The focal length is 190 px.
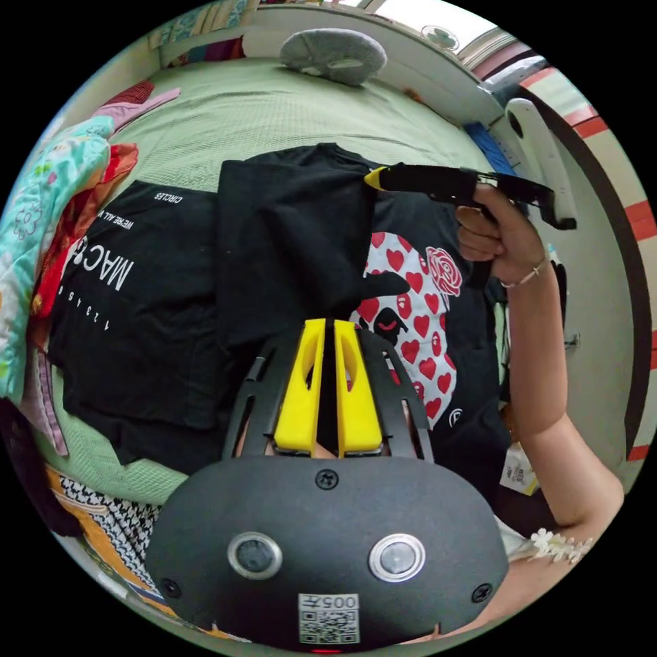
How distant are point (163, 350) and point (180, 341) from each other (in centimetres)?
2.6

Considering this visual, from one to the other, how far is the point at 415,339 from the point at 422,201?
11.56 inches

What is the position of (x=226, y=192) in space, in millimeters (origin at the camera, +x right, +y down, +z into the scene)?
(-136, -180, 199)

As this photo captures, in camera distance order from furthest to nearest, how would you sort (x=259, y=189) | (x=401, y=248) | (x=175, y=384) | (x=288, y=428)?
(x=401, y=248), (x=259, y=189), (x=175, y=384), (x=288, y=428)

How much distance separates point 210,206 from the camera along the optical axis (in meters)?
0.199

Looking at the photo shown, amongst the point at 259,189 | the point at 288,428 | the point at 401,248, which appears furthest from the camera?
the point at 401,248

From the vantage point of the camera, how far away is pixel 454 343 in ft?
1.066

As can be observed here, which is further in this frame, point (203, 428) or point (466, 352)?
point (466, 352)

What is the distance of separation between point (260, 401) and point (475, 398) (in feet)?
1.484

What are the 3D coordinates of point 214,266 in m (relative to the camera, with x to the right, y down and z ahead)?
(-0.128, -0.070, 0.189)

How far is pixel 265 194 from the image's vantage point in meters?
0.211

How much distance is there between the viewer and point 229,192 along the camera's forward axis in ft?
0.656

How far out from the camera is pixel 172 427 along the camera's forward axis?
176mm

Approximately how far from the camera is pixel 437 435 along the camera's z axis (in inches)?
11.98

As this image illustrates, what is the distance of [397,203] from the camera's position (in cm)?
30.1

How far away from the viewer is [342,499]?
4.1cm

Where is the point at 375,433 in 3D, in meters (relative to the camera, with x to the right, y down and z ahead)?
(0.017, 0.038, 0.064)

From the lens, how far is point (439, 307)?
0.315 m

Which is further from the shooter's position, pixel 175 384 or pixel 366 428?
pixel 175 384

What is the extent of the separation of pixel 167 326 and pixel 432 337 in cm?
38.4

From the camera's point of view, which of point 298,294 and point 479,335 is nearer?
point 298,294

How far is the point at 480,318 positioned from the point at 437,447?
0.290 m

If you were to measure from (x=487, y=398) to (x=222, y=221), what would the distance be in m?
0.606
